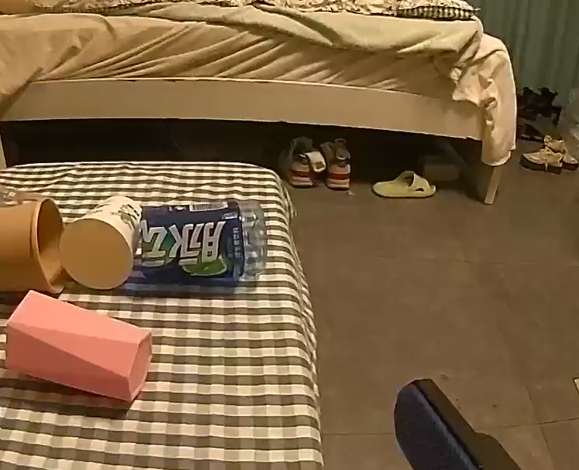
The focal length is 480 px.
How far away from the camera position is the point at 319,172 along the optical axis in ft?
5.549

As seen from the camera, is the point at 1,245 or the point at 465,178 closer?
the point at 1,245

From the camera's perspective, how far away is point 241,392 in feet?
1.113

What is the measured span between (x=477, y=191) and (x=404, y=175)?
0.325m

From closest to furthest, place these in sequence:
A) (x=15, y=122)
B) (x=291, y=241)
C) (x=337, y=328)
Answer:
(x=291, y=241)
(x=337, y=328)
(x=15, y=122)

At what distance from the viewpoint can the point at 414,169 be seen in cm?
183.8

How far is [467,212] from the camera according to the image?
1.677m

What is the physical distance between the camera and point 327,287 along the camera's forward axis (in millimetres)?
1265

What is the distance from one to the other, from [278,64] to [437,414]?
57.69 inches

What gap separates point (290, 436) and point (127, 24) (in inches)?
56.14

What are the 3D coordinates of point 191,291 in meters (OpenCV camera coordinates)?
(-0.089, 0.051, 0.427)

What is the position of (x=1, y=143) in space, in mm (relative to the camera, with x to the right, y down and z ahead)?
(-1060, -354, 1527)

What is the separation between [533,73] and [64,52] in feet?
10.165

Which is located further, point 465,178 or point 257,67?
point 465,178

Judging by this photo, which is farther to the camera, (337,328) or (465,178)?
(465,178)

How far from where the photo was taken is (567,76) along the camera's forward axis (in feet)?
9.971

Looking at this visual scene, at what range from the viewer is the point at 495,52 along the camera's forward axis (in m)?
1.450

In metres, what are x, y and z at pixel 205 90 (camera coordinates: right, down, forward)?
(-0.257, -0.461, 1.456)

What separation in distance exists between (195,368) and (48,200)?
202 mm

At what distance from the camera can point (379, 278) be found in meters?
1.316

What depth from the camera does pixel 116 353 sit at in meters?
0.295

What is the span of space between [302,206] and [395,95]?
1.599 feet

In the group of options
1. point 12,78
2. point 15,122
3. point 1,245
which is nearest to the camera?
point 1,245
